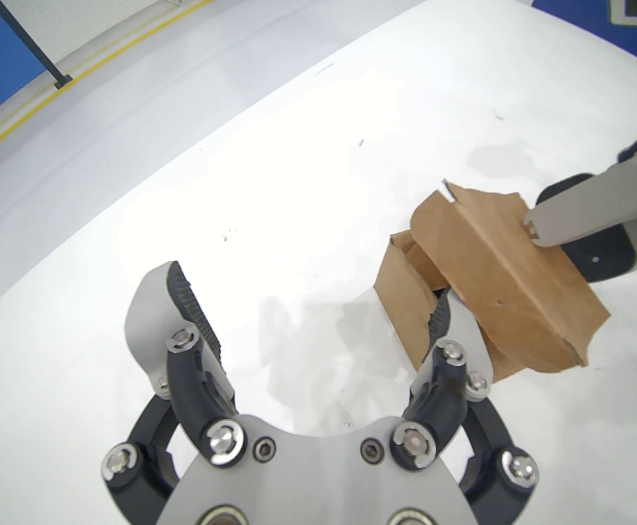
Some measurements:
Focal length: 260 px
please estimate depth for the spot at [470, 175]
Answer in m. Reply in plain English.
Close to 0.251 meters.
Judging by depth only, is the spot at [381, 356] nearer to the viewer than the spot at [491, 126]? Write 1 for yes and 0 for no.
1
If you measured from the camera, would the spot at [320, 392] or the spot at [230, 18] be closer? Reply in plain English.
That would be the spot at [320, 392].
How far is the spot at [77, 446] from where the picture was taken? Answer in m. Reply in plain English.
0.176 meters, roughly.
